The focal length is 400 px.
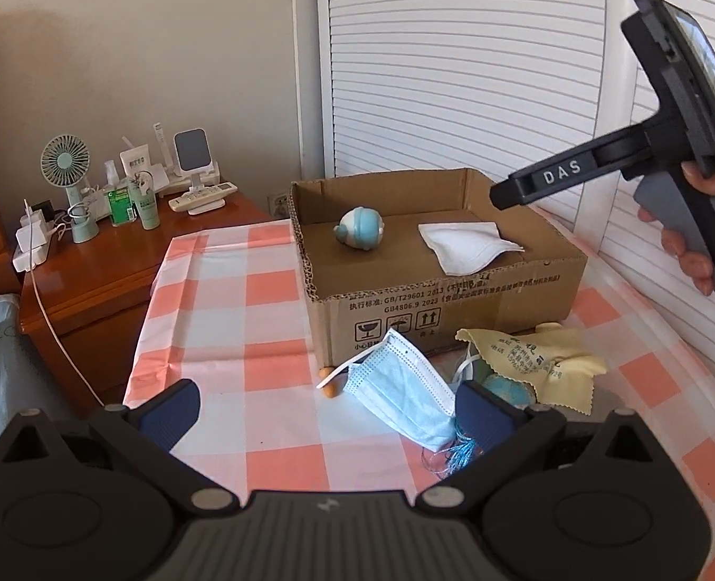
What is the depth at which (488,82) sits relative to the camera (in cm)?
58.1

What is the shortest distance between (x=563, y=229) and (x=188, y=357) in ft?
1.705

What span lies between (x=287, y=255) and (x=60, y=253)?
0.481m

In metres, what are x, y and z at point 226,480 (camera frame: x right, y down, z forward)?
(-0.086, 0.129, 0.234)

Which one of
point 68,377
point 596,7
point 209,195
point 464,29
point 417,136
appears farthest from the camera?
point 417,136

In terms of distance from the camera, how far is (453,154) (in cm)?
71.8

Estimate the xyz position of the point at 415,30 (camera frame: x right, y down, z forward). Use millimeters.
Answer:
(122, -508, 648)

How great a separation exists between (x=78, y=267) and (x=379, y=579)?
0.690m

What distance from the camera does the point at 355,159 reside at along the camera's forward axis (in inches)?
38.41

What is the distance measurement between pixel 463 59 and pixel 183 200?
0.575 meters

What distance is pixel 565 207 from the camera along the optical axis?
1.840ft

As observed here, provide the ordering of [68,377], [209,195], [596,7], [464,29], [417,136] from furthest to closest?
1. [417,136]
2. [209,195]
3. [464,29]
4. [68,377]
5. [596,7]

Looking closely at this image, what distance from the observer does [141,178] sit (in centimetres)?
58.7

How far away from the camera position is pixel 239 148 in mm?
946

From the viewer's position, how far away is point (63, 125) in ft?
2.072

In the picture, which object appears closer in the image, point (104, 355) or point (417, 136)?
point (104, 355)

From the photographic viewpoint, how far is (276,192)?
1.086m

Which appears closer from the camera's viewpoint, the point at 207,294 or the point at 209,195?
the point at 207,294

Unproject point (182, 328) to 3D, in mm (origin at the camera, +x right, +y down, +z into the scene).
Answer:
(-166, 37, 349)

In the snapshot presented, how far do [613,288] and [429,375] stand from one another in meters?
0.304

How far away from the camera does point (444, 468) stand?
0.798ft

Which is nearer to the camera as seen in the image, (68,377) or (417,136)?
(68,377)

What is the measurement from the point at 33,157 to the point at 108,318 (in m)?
0.481
